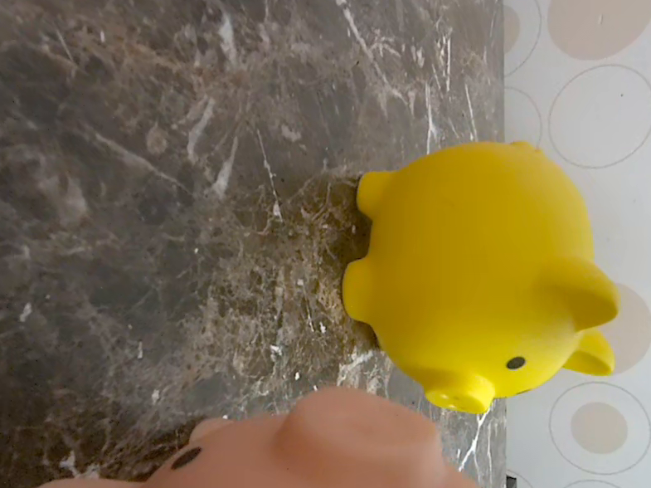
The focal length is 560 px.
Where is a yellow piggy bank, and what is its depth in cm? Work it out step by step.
Location: (483, 296)
Edges: (436, 152), (510, 395)
Size in pixels = sqrt((510 - 436)^2 + (395 - 152)^2) = 254 px
Real size ≈ 10.7 cm
Depth = focal length * real size / size in pixels = 560 * 10.7 / 254 = 23.6 cm
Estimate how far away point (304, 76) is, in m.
0.235
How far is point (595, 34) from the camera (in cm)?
62.7
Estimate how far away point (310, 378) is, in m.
0.241
